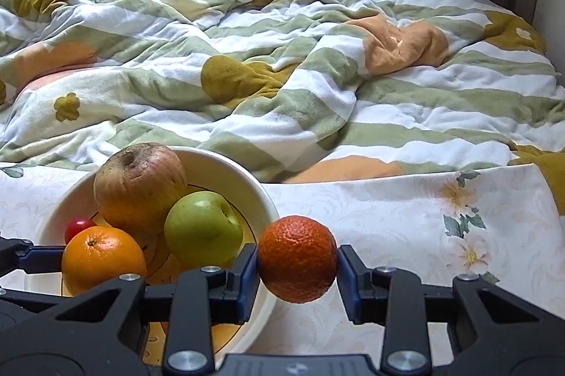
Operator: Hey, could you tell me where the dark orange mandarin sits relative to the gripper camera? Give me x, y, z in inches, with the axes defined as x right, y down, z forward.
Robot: (0.0, 1.2, 4.8)
